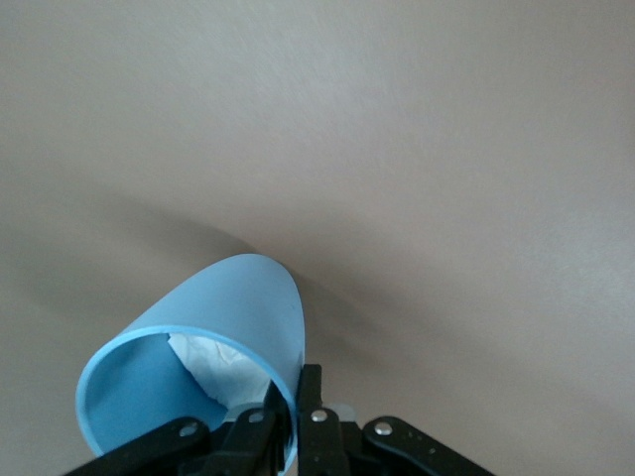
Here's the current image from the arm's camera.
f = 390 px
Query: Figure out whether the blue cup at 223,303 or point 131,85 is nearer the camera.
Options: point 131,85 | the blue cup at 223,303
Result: the blue cup at 223,303
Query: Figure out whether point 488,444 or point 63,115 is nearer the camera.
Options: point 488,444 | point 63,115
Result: point 63,115
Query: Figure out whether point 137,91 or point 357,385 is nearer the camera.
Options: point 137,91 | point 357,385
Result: point 137,91
